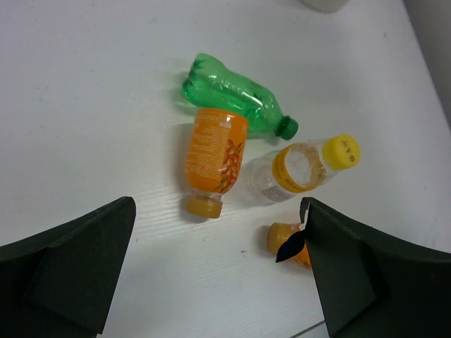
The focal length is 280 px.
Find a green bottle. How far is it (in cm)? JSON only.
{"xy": [236, 95], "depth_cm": 33.0}
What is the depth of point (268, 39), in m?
0.429
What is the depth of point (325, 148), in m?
0.252
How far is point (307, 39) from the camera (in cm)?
46.3
